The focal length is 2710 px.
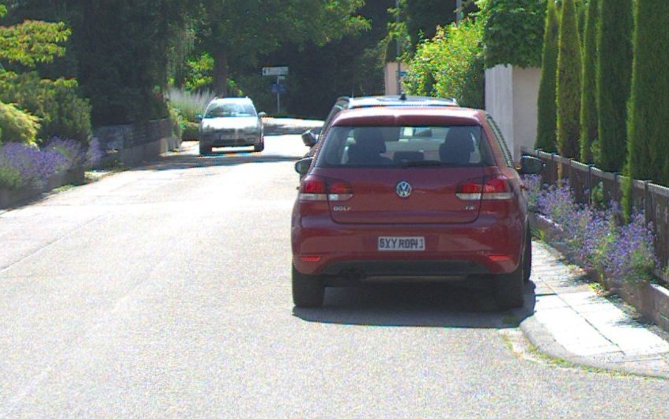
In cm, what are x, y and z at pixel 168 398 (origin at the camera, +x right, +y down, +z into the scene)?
(-86, 97, 1411)

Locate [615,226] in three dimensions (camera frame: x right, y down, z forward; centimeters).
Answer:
(215, 13, 2065)

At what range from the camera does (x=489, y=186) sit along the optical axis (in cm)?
1963

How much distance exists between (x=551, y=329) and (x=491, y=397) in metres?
4.28

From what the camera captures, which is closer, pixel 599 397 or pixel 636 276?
pixel 599 397

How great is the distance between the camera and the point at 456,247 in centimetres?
1963

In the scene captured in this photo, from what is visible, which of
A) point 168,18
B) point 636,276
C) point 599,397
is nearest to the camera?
point 599,397

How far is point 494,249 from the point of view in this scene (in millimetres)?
19536

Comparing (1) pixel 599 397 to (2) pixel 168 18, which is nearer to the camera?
(1) pixel 599 397

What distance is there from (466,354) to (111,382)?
2.59 meters

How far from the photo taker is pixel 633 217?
20.6m

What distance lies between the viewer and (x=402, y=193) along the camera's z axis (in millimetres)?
19595

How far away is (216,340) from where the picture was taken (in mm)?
17539

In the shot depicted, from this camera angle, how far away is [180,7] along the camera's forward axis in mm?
66651

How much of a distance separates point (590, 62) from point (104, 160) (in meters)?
24.8

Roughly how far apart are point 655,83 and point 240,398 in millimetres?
8196

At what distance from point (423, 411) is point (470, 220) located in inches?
240

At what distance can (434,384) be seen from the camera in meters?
14.8

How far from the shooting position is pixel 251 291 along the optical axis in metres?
21.9

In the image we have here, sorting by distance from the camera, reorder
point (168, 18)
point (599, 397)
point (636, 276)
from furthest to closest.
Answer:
1. point (168, 18)
2. point (636, 276)
3. point (599, 397)

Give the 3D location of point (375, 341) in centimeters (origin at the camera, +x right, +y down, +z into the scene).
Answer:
(26, 84, 1742)

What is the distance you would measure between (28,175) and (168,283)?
17.6 m
